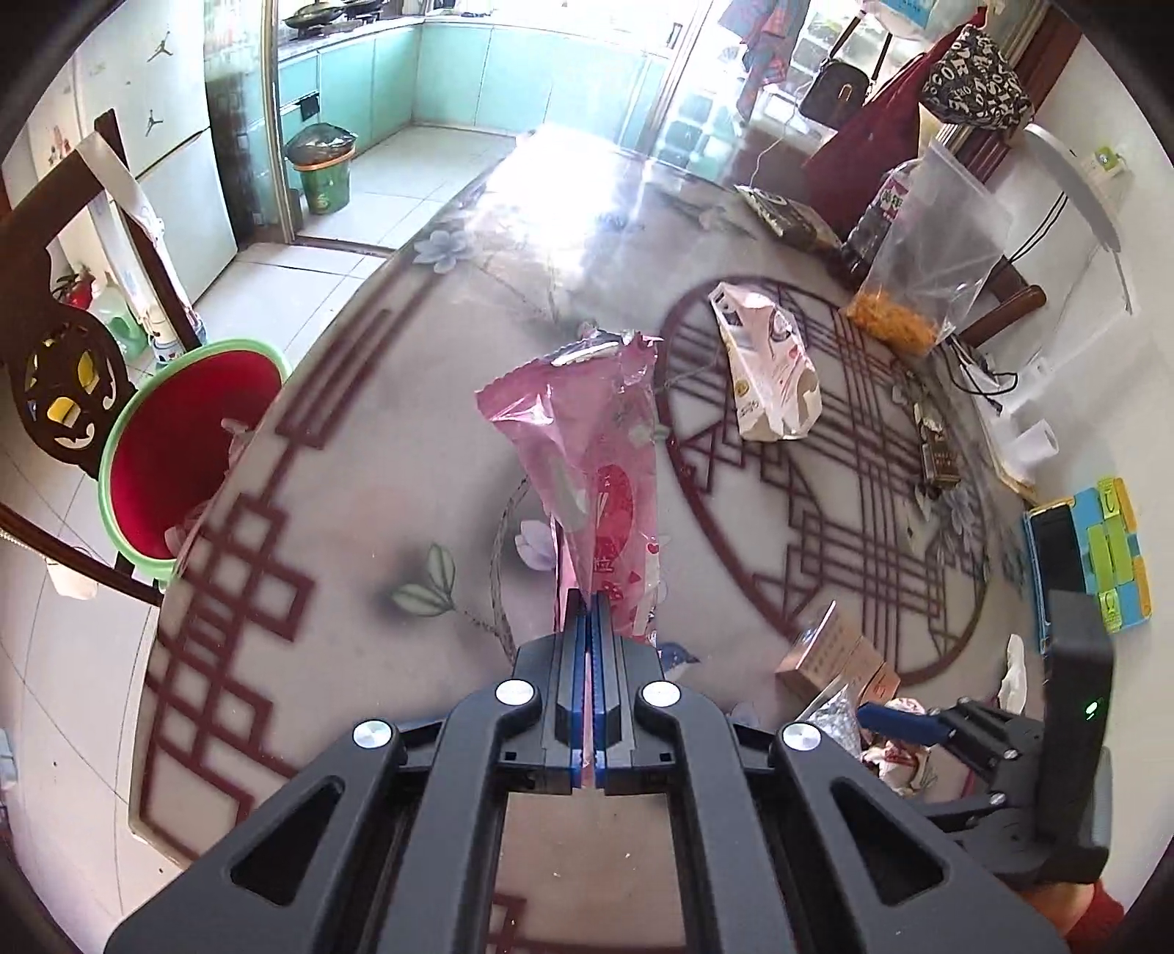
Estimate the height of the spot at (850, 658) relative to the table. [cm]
1.9 centimeters
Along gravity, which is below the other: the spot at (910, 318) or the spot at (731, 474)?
The spot at (731, 474)
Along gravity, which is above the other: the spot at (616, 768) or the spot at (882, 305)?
The spot at (616, 768)
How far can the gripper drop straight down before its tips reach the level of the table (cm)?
10.4 centimeters
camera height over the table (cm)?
23.3 centimeters
